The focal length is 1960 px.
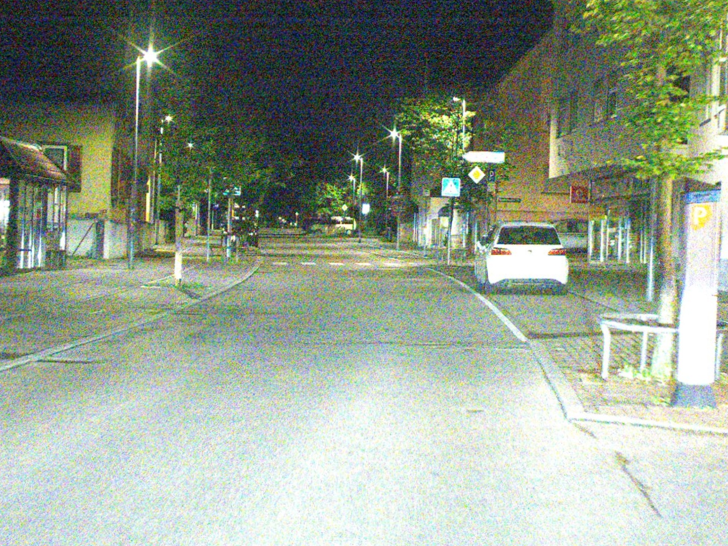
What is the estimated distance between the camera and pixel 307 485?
11.8 meters

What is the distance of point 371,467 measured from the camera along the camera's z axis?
499 inches

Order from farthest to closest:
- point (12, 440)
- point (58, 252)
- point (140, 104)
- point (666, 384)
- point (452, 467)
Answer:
point (140, 104) > point (58, 252) > point (666, 384) > point (12, 440) > point (452, 467)

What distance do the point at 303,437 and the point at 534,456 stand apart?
1.92 meters

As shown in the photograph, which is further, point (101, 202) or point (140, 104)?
point (140, 104)

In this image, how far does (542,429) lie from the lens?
14.9 meters

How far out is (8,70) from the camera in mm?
63579

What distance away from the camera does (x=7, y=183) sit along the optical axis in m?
55.9

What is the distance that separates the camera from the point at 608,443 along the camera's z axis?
14.1 meters

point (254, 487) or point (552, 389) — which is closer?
point (254, 487)

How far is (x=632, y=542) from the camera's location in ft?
31.9

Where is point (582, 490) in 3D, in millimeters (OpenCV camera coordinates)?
(1295, 1281, 11613)

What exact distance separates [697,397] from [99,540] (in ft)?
24.3

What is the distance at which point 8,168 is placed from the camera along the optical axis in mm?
49921

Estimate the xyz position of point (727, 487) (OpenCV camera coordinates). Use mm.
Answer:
(2182, 1278, 11753)

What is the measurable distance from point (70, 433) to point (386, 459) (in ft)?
8.94

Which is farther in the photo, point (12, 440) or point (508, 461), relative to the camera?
point (12, 440)

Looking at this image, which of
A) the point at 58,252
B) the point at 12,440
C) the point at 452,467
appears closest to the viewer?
the point at 452,467

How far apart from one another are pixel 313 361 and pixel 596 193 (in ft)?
157

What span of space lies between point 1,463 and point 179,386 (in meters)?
5.80

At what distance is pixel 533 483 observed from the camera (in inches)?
471

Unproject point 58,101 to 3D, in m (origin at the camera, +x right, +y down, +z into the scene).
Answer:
(-9.85, -5.49, 63.31)

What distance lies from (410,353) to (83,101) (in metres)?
41.9
